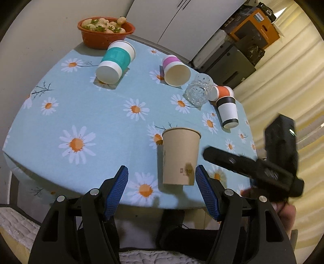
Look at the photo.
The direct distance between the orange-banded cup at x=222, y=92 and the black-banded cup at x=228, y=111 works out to 74 mm.
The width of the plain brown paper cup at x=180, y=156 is 55 mm.
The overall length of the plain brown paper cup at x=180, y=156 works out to 87 mm.
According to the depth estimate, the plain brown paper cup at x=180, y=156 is 183 mm from the camera.
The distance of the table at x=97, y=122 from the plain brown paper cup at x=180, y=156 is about 152 mm.
